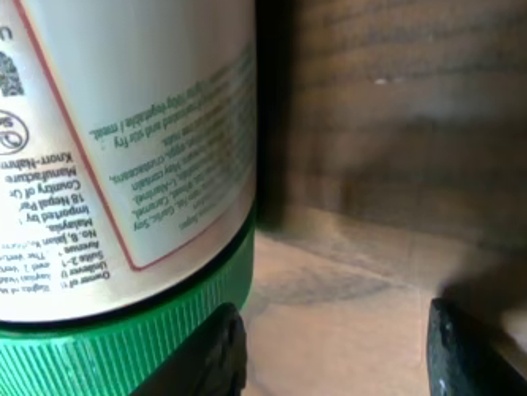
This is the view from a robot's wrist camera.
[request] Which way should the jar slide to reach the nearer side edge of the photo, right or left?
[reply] Left
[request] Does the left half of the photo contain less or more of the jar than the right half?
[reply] More
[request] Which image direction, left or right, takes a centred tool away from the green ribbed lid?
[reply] Right
